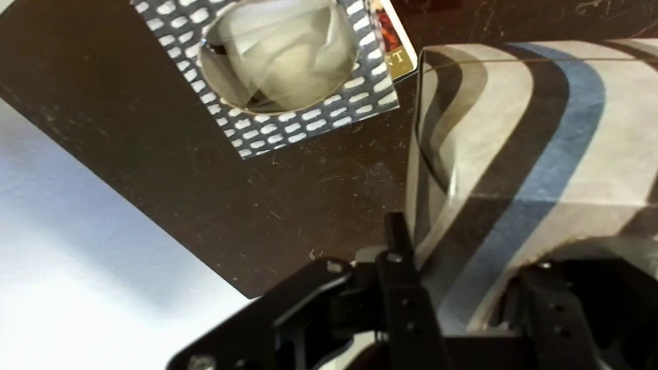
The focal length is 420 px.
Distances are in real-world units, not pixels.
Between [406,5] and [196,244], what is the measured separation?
42.7 cm

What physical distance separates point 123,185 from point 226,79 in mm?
364

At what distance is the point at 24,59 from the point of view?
43.6 cm

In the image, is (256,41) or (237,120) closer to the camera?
(256,41)

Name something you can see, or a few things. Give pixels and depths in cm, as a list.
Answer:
- dark wooden dresser (163, 148): 50.3 cm

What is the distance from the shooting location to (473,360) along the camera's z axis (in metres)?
0.088

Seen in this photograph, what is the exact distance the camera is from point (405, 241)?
141 mm

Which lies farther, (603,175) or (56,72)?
(56,72)

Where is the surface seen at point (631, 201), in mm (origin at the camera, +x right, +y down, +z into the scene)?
(78, 4, 106)

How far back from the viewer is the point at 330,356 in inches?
4.61

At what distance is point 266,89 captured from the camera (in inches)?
9.82

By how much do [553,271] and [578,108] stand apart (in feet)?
0.160

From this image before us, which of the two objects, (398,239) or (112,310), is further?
(112,310)

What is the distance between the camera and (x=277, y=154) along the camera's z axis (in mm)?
504

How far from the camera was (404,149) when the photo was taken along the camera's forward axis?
49.2 centimetres

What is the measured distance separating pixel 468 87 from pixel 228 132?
173 millimetres

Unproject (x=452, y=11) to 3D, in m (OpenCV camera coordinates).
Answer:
(0.116, -0.164, 0.395)

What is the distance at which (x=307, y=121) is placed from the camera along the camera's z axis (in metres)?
0.260
